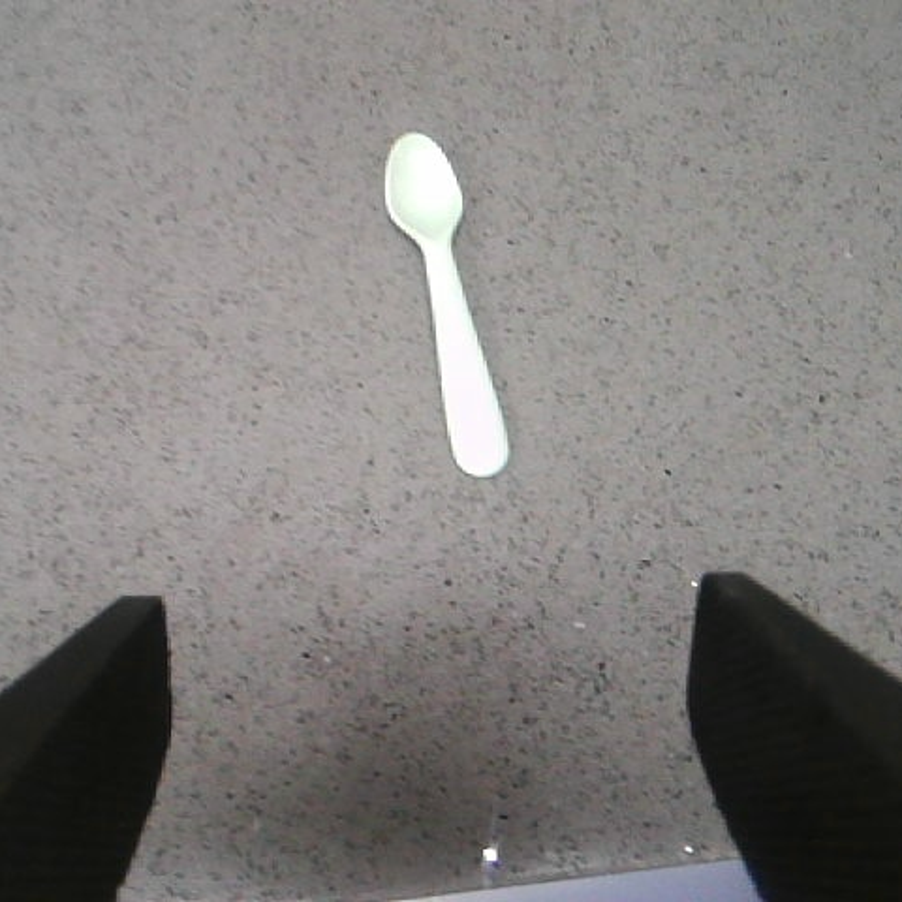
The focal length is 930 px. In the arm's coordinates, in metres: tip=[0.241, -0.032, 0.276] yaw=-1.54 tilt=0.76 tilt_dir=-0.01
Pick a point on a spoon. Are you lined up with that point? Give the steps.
Spoon: at (423, 198)
Spot straight below the gripper: (390, 726)
Error right in the picture ≈ 0.010 m
Error up in the picture ≈ 0.212 m
Picture right, in the arm's axes = (cos(yaw), sin(yaw)) = (cos(-1.54), sin(-1.54)) = (0.031, -1.000)
Picture up, in the arm's axes = (-sin(yaw), cos(yaw)) = (1.000, 0.031)
Move = error right · picture right + error up · picture up = 0.010 · (0.031, -1.000) + 0.212 · (1.000, 0.031) = (0.212, -0.003) m
New position = tip + move = (0.241, -0.032) + (0.212, -0.003) = (0.453, -0.035) m
Distance to move = √(0.212² + (-0.003)²) = 0.212 m
Lined up (within 0.02 m)? 0.212 ≥ 0.02, so no
